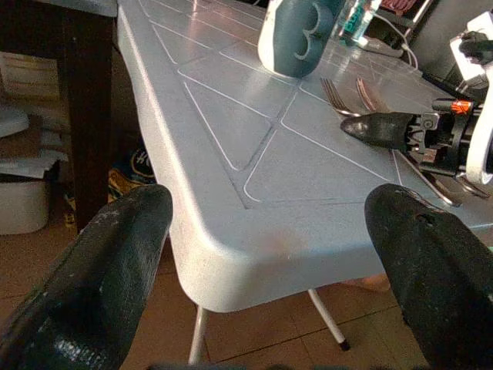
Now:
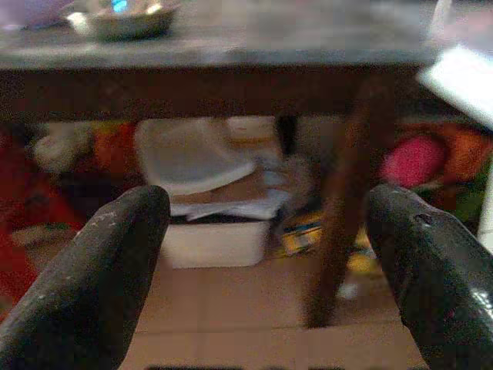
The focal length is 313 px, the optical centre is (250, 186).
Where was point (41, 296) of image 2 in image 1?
on the gripper
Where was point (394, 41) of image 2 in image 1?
out of view
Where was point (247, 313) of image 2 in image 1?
[21, 278]
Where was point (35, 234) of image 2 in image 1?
out of view
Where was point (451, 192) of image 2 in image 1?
hidden
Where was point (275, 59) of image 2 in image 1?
out of view
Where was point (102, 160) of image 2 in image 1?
out of view
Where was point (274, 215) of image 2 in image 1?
[50, 174]
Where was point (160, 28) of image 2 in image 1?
out of view
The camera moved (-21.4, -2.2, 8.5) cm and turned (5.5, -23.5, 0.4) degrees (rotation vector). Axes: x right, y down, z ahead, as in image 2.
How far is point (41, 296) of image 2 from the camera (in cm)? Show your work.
In image 1: it moves with the camera, so can't triangulate
Depth ≈ 5.7 cm
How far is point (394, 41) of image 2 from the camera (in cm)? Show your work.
In image 1: out of view, so can't triangulate
Depth ≈ 36.6 cm
